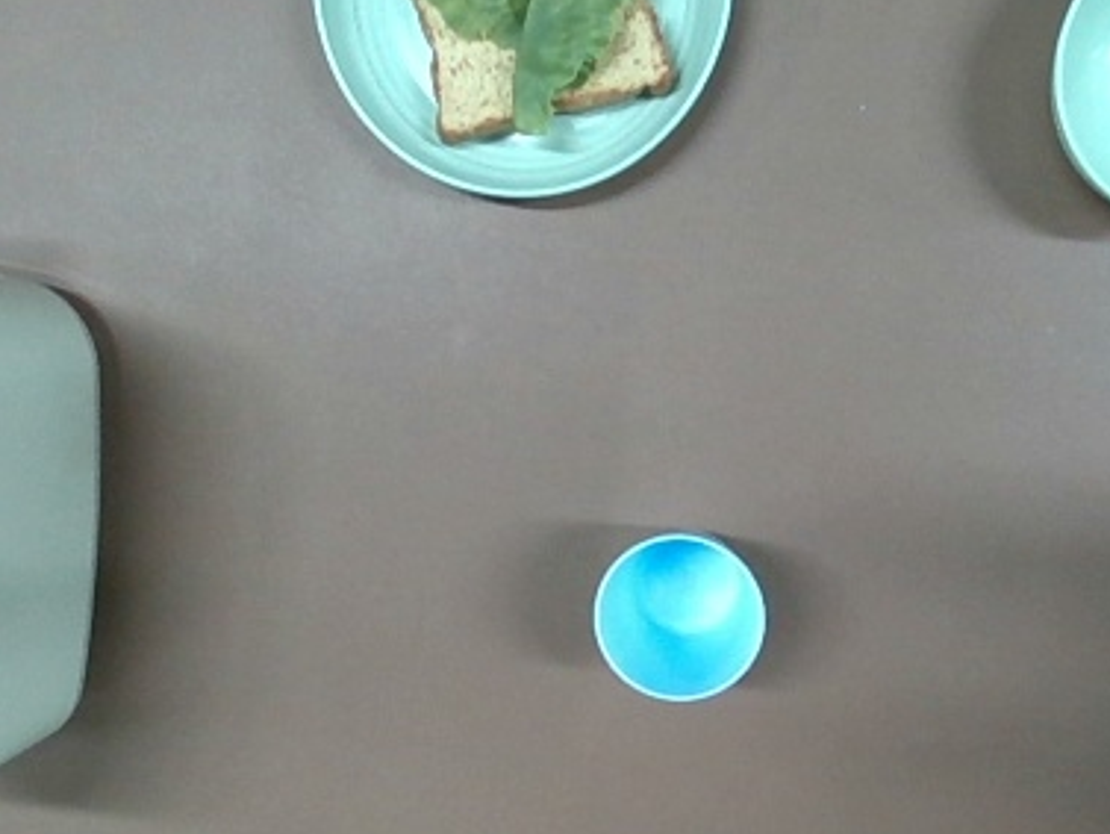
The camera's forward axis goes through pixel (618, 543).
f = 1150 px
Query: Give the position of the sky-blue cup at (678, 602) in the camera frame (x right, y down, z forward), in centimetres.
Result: (3.1, 3.1, 59.7)
